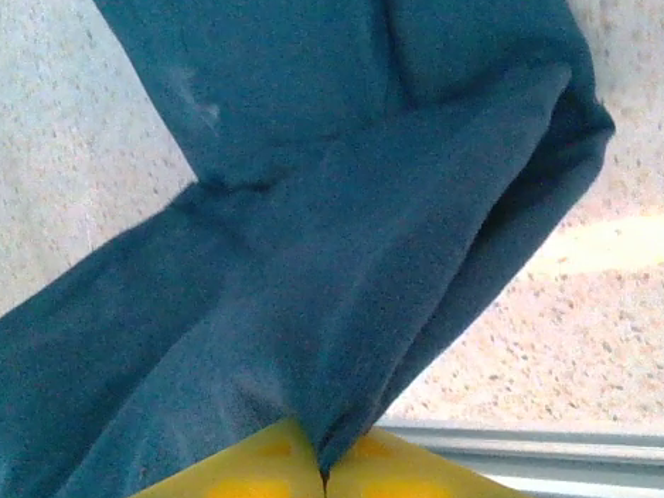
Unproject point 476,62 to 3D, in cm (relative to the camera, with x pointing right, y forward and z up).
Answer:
(5.9, 22.6, 7.6)

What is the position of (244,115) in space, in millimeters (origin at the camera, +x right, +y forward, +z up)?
(-47, 294, 71)

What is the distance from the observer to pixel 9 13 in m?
0.360

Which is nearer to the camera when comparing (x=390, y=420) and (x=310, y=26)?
(x=310, y=26)

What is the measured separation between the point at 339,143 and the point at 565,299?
13.3 cm

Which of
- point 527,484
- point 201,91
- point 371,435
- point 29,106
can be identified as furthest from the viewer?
point 29,106

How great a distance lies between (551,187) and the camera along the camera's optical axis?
0.709 ft

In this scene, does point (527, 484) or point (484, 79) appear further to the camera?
point (527, 484)

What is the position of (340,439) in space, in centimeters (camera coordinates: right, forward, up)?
(0.1, 8.2, -2.8)

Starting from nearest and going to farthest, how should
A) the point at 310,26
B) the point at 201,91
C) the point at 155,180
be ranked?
the point at 310,26
the point at 201,91
the point at 155,180

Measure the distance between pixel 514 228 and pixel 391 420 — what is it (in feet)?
0.674

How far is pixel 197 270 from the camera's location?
0.266 meters

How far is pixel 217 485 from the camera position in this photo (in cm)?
7.0

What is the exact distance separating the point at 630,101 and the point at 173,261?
214 millimetres

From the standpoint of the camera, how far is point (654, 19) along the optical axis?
0.662ft

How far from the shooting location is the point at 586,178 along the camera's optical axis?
22.3 centimetres

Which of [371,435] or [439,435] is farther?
[439,435]

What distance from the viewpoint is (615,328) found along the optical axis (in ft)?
0.869

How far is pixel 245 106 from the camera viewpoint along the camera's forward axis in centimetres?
29.0

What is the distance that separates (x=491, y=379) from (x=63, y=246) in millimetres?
359

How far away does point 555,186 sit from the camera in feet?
0.709

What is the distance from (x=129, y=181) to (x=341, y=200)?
0.203m

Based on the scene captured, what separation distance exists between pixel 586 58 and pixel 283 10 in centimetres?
13.3
